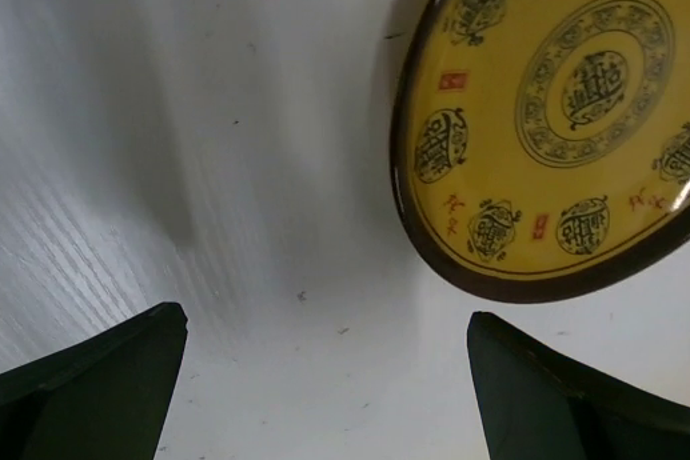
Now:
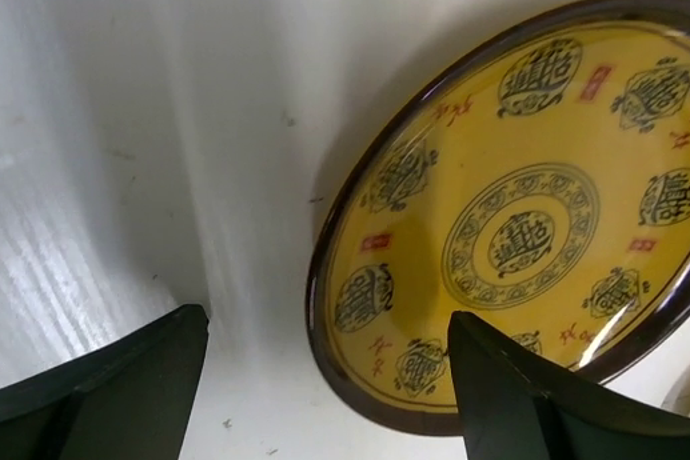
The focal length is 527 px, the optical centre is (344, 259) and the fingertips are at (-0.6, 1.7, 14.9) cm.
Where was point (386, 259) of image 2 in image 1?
[462, 103]
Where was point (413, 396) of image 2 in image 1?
[485, 261]
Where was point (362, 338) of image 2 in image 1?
[437, 192]
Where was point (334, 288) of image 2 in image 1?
[413, 131]
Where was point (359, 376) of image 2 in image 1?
[435, 232]
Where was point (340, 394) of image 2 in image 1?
[419, 247]
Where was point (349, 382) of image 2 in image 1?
[426, 235]
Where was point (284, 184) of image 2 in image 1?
[364, 17]
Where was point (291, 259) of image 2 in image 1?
[371, 101]
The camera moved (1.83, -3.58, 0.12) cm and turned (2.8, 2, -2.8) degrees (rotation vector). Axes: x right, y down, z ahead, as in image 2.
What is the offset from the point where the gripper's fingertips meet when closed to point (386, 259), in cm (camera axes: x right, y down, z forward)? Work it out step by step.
Match in image 1: (462, 103)
Lens distortion: small
Without the rotation = (462, 103) rotated by (-2.8, -2, 2.8) degrees = (448, 137)
Parallax in y = 137 − 259 = -122 px
Pixels from centre = 137 − 259 = -122 px
Depth = (focal length × move down − pixels from centre × move ahead) ÷ parallax = (527 × (-3.58) − (-122) × 0.12) ÷ (-122) = (-1886.66 − (-14.64)) ÷ (-122) = -1872.02 ÷ (-122) = 15.3 cm
Right of the camera = (x − centre x) × depth ÷ focal length = (386 − 344) × 15.3 ÷ 527 = 1.2 cm
Down from the camera = (y − centre y) × depth ÷ focal length = (259 − 259) × 15.3 ÷ 527 = 0.0 cm
Offset = (right, down, depth) − fingertips = (1.2, 0.0, 15.3) − (-0.6, 1.7, 14.9) = (1.8, -1.7, 0.4) cm
Would the fingertips close on that exact spot? no
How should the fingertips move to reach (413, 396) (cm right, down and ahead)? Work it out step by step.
Match in image 1: (485, 261)
Lens distortion: small
Without the rotation = (485, 261) rotated by (-2.8, -2, 2.8) degrees = (465, 293)
Parallax in y = 293 − 396 = -103 px
Pixels from centre = 293 − 259 = 34 px
Depth = (focal length × move down − pixels from centre × move ahead) ÷ parallax = (527 × (-3.58) − 34 × 0.12) ÷ (-103) = (-1886.66 − 4.08) ÷ (-103) = -1890.74 ÷ (-103) = 18.4 cm
Right of the camera = (x − centre x) × depth ÷ focal length = (413 − 344) × 18.4 ÷ 527 = 2.4 cm
Down from the camera = (y − centre y) × depth ÷ focal length = (396 − 259) × 18.4 ÷ 527 = 4.8 cm
Offset = (right, down, depth) − fingertips = (2.4, 4.8, 18.4) − (-0.6, 1.7, 14.9) = (3.0, 3.1, 3.5) cm
Would the fingertips close on that exact spot? no
